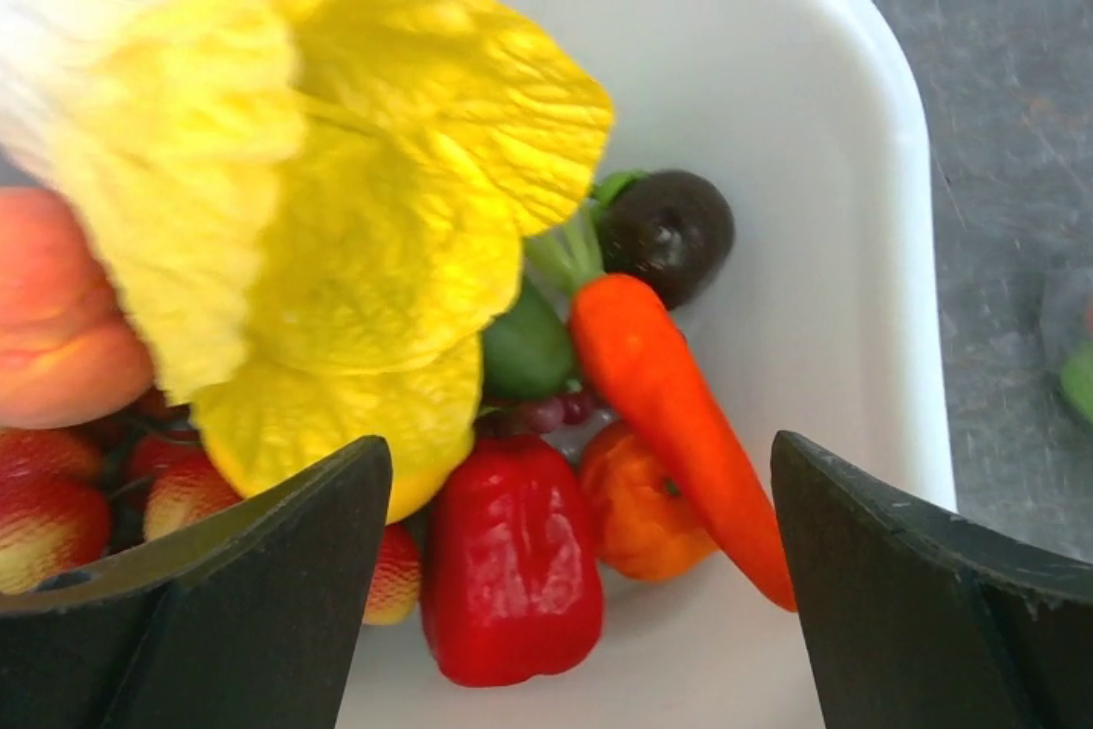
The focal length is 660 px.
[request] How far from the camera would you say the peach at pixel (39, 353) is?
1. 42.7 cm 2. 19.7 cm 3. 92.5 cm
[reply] 2
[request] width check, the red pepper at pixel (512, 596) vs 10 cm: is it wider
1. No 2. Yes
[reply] 1
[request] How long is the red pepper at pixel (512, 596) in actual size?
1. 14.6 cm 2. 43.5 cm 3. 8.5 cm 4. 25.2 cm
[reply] 3
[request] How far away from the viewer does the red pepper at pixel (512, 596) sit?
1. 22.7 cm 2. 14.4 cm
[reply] 1
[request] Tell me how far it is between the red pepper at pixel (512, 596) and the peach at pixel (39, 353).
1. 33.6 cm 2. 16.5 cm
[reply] 2
